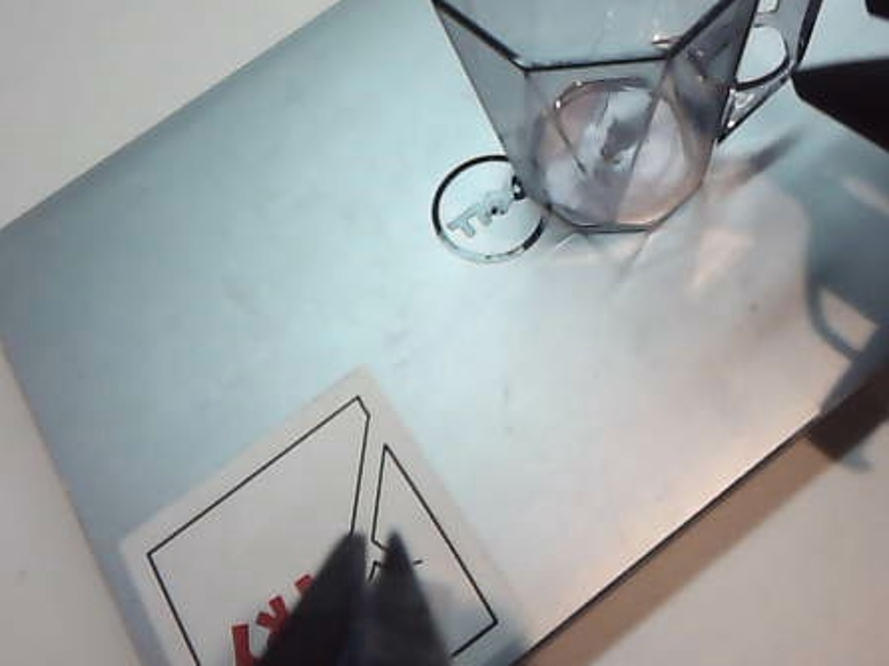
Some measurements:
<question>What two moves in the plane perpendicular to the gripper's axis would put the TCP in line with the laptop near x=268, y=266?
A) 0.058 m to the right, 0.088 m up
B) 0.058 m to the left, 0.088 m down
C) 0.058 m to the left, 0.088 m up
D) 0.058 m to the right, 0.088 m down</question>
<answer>B)</answer>
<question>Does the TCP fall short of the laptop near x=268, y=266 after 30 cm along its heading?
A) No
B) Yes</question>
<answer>A)</answer>
